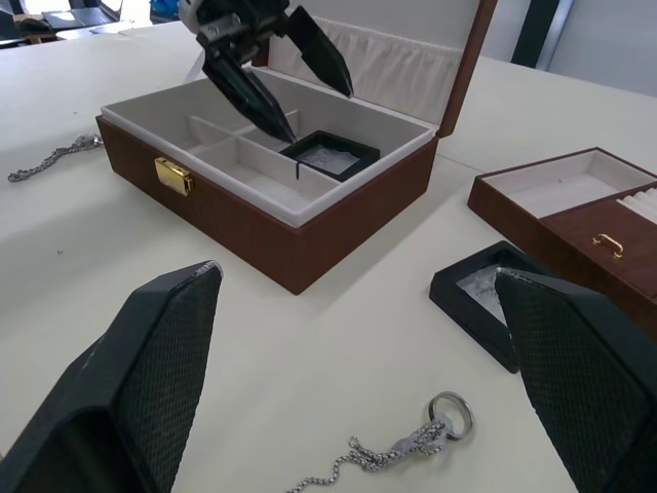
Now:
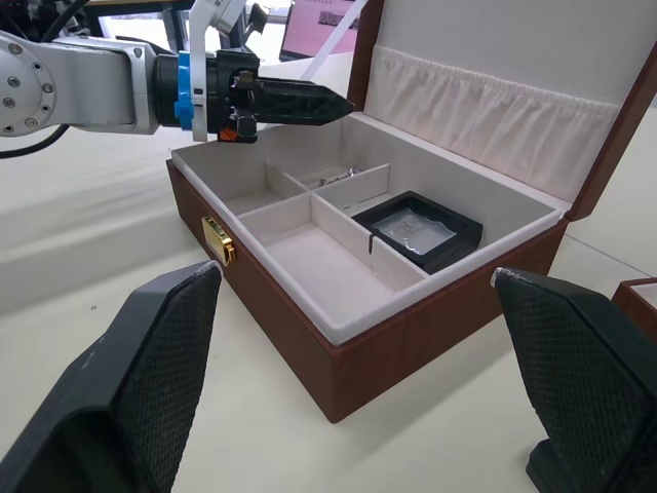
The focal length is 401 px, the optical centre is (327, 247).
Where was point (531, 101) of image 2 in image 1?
[404, 49]
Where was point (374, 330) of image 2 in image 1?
[319, 216]
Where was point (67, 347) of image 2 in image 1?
[47, 284]
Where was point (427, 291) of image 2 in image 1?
[351, 188]
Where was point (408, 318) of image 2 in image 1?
[341, 208]
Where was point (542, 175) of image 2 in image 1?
[417, 106]
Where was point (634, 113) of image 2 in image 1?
[472, 55]
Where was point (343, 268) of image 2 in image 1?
[276, 194]
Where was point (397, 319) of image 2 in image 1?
[334, 208]
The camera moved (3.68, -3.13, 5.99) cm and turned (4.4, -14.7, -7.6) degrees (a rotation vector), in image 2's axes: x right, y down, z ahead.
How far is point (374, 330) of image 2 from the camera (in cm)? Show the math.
Same point in image 1: (319, 216)
Lens distortion: small
Without the rotation = (319, 216) rotated by (-4.4, 14.7, 7.6) degrees = (426, 253)
Disparity in y = 253 - 330 = -77 px
Pixels from centre = 253 - 247 = 6 px
Depth = (focal length × move down - pixels from centre × move ahead) / disparity = (401 × (-3.13) - 6 × 5.99) / (-77) = (-1255.13 - 35.94) / (-77) = -1291.07 / (-77) = 16.8 cm
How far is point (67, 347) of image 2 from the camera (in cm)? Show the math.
Same point in image 1: (47, 284)
Lens distortion: small
Without the rotation = (47, 284) rotated by (-4.4, 14.7, 7.6) degrees = (174, 282)
Disparity in x = 174 - 67 = 107 px
Pixels from centre = 174 - 327 = -153 px
Depth = (focal length × move right - pixels from centre × move ahead) / disparity = (401 × 3.68 - (-153) × 5.99) / 107 = (1475.68 - (-916.47)) / 107 = 2392.15 / 107 = 22.4 cm
